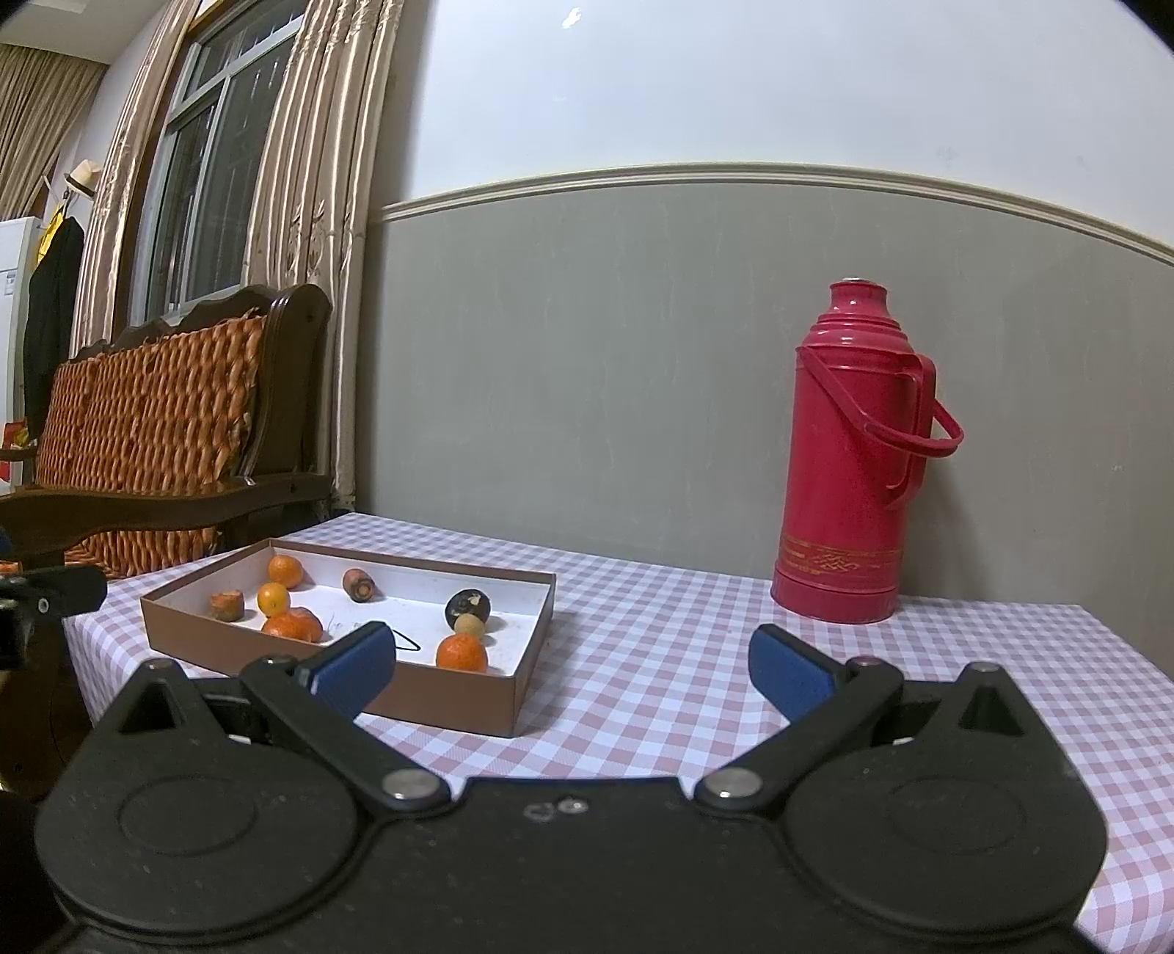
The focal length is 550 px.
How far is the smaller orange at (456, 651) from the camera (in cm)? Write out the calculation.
Actual size ≈ 3.6 cm
Edges: (437, 649), (486, 655)
Size in the image = sqrt((486 - 437)^2 + (655 - 649)^2) = 49 px
Depth = focal length * actual size / size in the image = 550 * 3.6 / 49 = 40.4 cm
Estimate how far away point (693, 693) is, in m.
0.388
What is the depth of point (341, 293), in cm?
84.8
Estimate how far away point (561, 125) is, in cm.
74.2
